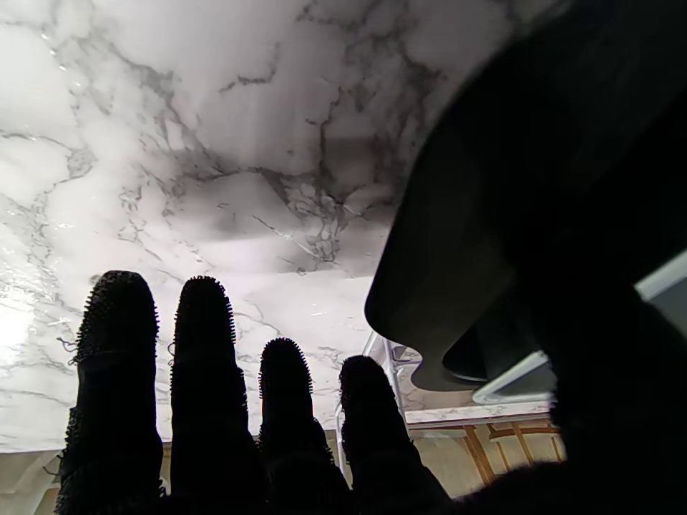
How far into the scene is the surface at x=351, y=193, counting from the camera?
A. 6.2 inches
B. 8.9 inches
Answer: A. 6.2 inches
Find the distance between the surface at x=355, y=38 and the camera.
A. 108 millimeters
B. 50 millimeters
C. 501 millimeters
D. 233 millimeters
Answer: A. 108 millimeters
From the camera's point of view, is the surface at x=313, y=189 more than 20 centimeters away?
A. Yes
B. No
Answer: B. No
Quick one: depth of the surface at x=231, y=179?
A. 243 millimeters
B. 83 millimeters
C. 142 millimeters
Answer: C. 142 millimeters
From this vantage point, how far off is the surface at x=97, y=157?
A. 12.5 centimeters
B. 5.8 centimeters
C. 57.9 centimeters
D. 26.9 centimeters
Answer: A. 12.5 centimeters
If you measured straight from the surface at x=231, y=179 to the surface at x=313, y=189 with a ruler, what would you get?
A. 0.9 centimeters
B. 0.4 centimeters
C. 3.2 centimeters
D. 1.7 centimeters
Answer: C. 3.2 centimeters
